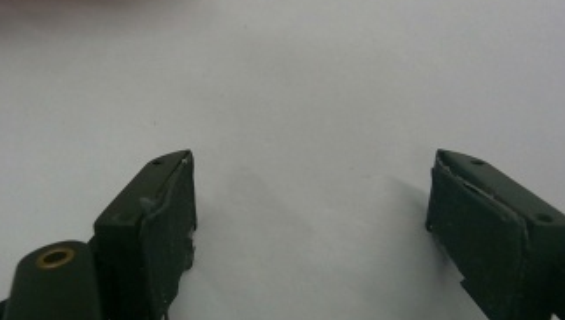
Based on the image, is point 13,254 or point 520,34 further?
point 520,34

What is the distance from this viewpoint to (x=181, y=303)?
0.098m

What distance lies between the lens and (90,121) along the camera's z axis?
124mm

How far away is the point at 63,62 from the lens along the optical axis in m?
0.136

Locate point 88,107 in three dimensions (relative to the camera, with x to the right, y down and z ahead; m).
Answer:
(-0.065, -0.018, 0.126)

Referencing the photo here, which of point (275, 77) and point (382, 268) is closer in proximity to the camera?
point (382, 268)

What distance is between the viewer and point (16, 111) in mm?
126

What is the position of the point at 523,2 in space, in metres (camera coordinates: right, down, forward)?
(0.099, -0.064, 0.154)

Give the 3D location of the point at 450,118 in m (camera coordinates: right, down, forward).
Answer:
(0.055, -0.014, 0.125)

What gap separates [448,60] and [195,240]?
0.108 m

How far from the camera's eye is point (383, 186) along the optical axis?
0.113 m

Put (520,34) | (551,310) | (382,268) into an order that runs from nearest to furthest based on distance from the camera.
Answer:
(551,310) < (382,268) < (520,34)

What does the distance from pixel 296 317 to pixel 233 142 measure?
2.15 inches

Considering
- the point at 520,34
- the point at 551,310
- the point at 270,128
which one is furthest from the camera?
the point at 520,34

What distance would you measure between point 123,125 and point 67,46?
45 mm

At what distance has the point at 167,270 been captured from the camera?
0.234 ft

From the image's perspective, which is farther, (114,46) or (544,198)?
(114,46)

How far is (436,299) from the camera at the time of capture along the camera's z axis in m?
0.098

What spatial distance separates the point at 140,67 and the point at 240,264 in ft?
0.261

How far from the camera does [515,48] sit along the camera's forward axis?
141 mm

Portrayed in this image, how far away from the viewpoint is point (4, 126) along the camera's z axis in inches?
4.83
